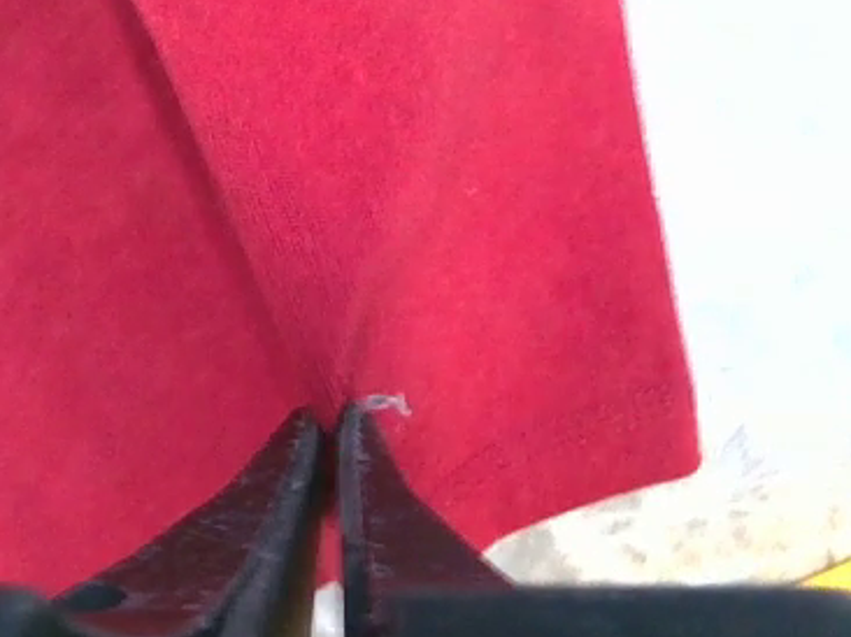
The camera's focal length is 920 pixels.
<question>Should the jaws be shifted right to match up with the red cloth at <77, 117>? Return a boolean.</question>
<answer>False</answer>
